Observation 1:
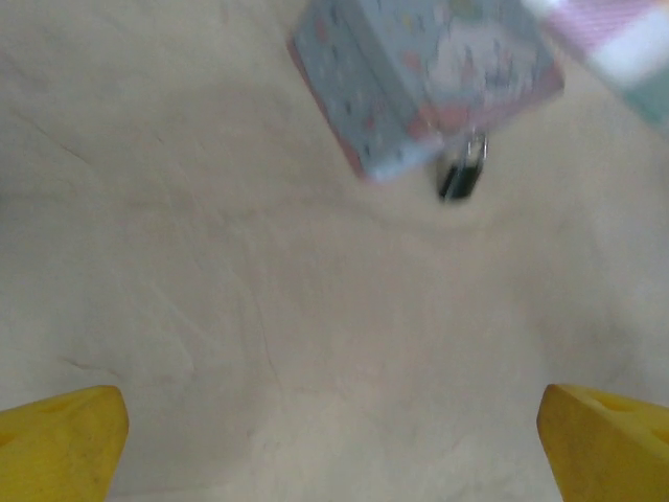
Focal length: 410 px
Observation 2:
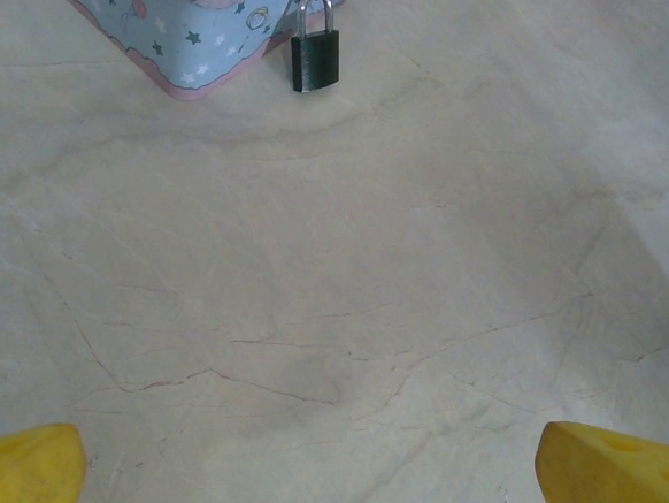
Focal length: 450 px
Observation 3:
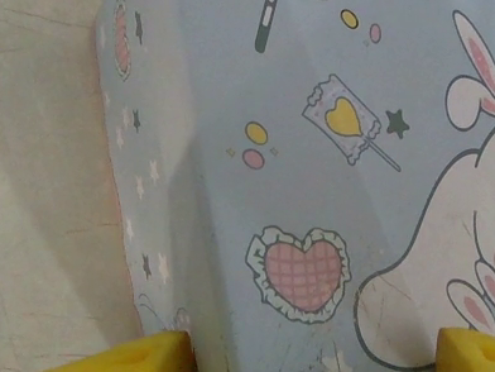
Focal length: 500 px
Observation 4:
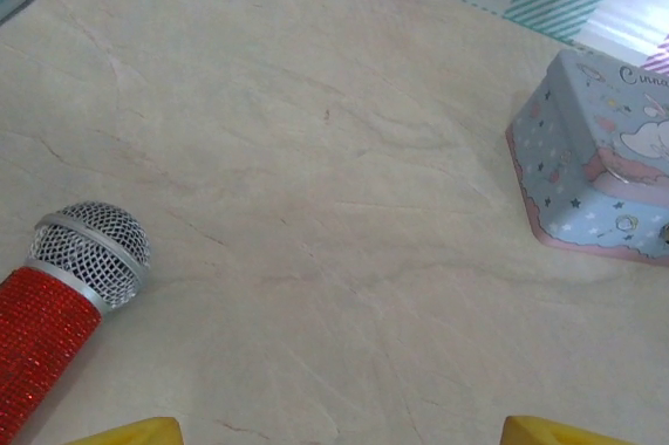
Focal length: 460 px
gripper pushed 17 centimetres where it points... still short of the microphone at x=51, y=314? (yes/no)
no
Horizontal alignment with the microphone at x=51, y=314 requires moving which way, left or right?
left
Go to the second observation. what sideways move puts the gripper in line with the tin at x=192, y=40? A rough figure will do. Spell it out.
five centimetres to the left
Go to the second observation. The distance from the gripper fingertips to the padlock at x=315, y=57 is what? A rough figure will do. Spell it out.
twenty-three centimetres
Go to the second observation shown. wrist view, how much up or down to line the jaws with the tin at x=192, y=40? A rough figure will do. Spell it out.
eight centimetres up
